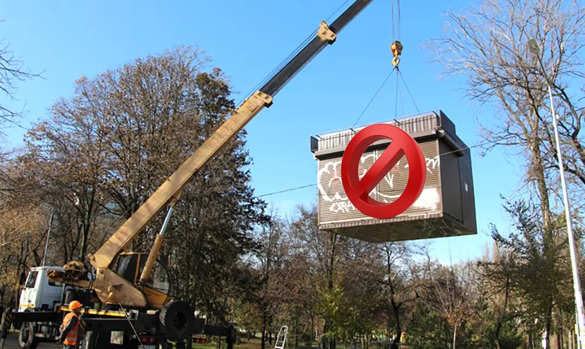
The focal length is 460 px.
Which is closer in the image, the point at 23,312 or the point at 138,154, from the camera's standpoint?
the point at 23,312

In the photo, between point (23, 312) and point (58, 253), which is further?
point (58, 253)

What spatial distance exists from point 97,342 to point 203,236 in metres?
12.3

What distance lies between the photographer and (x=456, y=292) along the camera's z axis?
127 ft

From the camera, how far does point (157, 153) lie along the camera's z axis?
88.0ft

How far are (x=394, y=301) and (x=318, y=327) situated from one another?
10.8 meters

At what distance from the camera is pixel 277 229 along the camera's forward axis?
139 ft

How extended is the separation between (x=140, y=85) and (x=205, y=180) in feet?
31.6

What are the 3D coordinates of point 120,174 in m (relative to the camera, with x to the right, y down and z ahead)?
(-10.59, 0.00, 28.12)

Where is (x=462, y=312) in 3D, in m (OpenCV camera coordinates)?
(11.27, 9.15, 30.34)

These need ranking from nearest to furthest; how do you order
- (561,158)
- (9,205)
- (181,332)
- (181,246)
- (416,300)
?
(181,332), (561,158), (9,205), (181,246), (416,300)

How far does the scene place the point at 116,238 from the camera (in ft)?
46.9

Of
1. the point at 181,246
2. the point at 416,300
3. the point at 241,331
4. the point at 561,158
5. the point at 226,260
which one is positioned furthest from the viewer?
the point at 241,331

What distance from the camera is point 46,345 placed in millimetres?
22062

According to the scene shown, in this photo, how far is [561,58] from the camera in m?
18.4

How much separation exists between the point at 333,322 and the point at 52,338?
1748 cm

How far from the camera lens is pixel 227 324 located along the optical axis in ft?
110

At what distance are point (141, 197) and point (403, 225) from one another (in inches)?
665

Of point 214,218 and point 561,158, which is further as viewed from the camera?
point 214,218

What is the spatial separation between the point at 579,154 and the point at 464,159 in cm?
449

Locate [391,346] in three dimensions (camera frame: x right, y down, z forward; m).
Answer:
(8.15, 14.22, 37.69)

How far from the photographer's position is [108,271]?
13570mm

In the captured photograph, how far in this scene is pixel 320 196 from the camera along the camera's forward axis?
1877 centimetres
